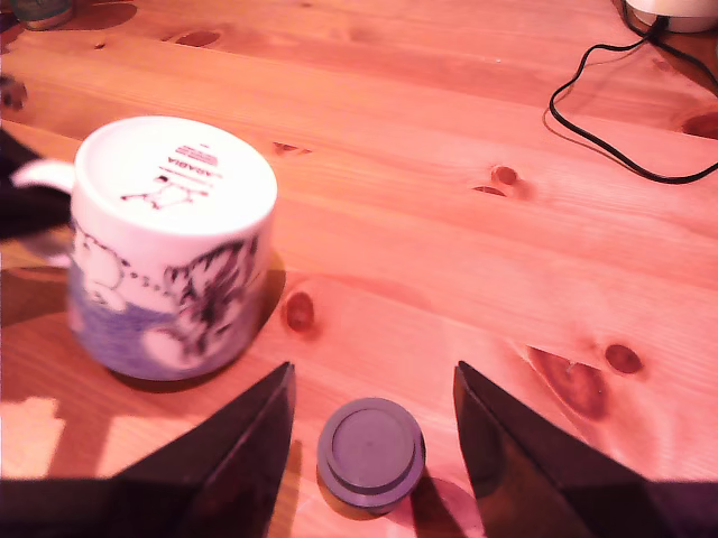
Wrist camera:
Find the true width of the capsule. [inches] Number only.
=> 1.5
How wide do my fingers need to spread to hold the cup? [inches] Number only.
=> 3.6
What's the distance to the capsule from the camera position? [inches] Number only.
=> 6.8
